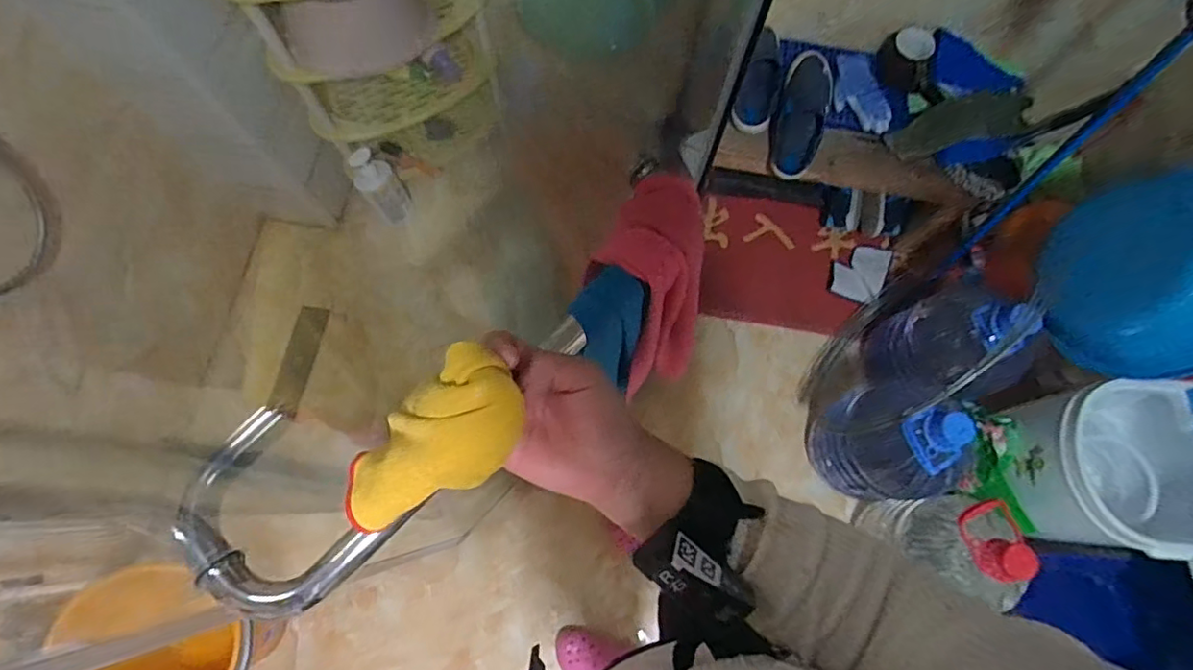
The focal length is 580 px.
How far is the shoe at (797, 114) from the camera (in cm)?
125.7
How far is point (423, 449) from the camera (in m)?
0.31
